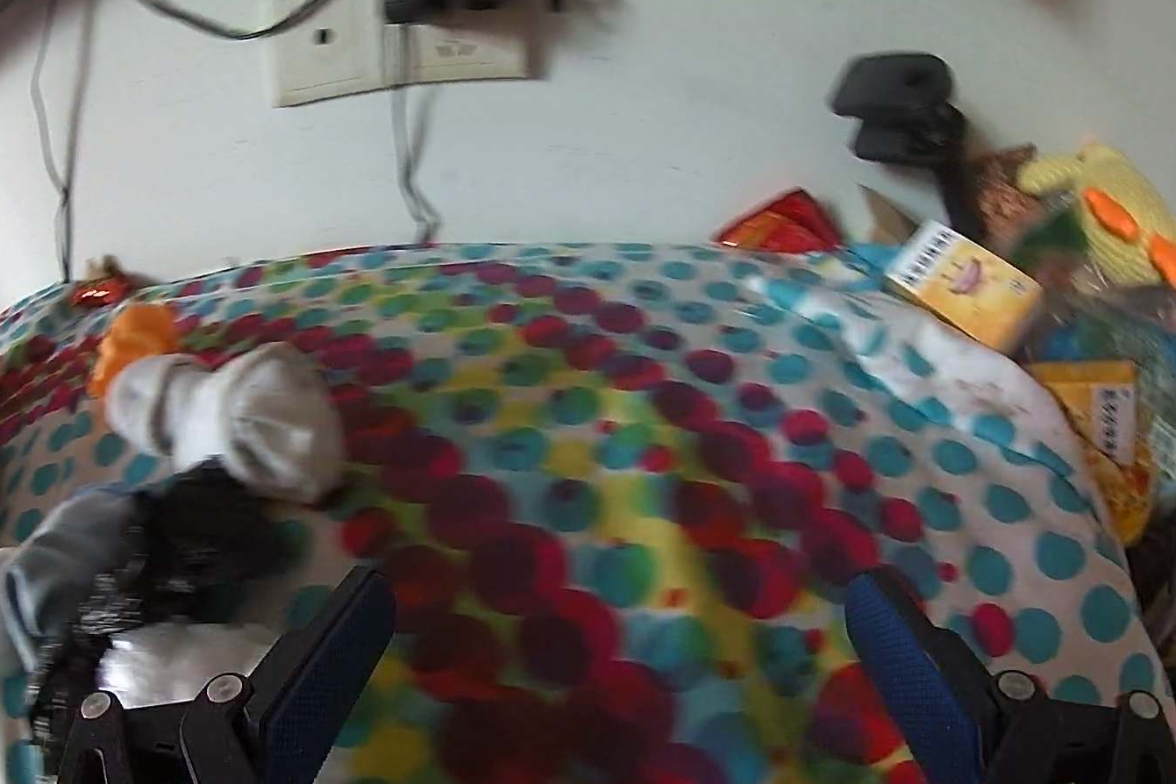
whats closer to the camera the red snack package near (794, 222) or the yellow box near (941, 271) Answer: the yellow box
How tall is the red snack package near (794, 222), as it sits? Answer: roughly 1.7 in
